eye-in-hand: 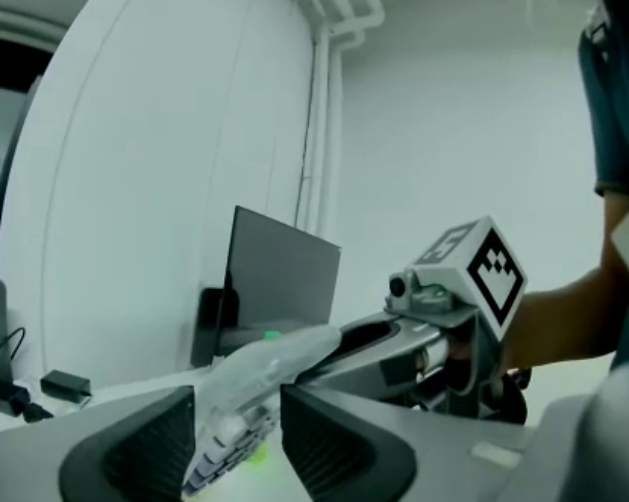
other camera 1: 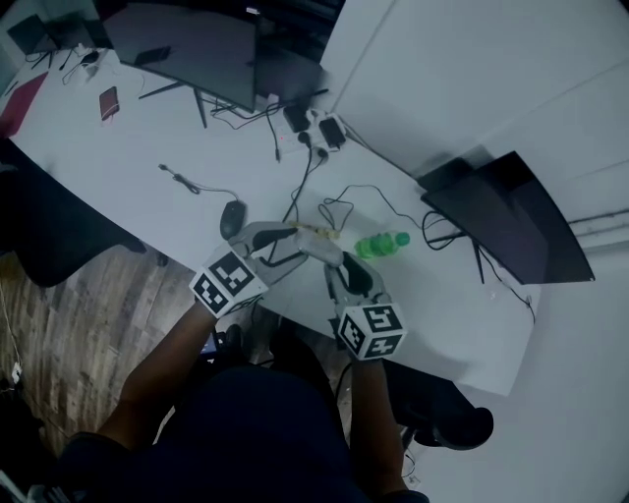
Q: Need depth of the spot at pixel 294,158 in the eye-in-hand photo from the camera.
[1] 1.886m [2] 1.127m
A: 2
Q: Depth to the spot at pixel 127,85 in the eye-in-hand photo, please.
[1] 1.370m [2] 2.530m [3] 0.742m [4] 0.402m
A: 4
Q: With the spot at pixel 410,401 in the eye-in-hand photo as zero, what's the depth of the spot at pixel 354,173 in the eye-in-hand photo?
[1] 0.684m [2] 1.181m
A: 2
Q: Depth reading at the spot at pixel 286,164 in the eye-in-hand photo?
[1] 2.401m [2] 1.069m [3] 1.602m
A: 2
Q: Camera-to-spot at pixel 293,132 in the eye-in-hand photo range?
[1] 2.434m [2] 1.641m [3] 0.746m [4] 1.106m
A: 4
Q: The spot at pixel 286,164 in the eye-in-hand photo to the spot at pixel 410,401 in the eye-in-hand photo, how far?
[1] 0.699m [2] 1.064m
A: 2
